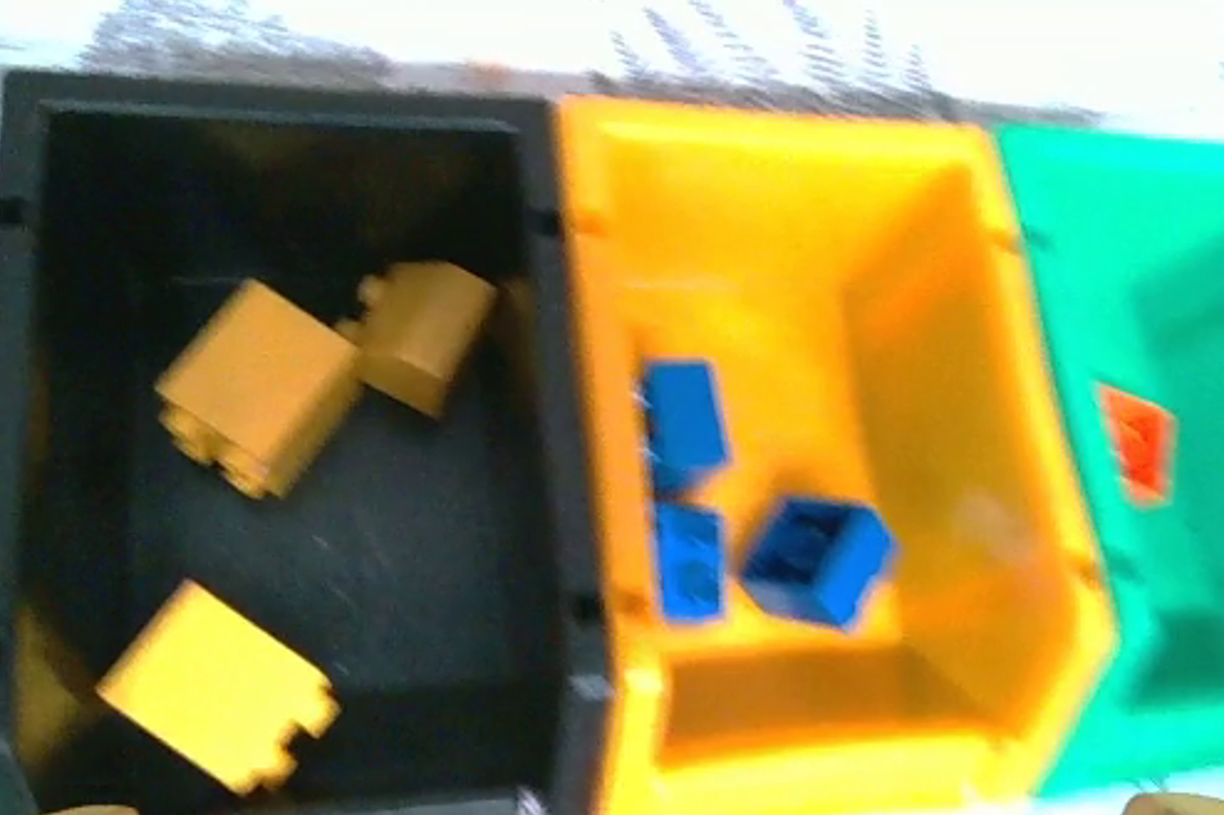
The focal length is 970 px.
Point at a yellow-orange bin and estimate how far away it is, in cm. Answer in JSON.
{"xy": [821, 256], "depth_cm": 29.8}
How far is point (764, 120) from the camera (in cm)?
24.3
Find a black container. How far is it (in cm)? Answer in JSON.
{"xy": [419, 563], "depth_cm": 26.9}
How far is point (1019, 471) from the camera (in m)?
0.242
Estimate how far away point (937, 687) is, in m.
0.279
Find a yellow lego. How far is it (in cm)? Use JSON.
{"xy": [204, 682], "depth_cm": 21.9}
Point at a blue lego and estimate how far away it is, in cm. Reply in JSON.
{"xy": [821, 551], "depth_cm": 26.9}
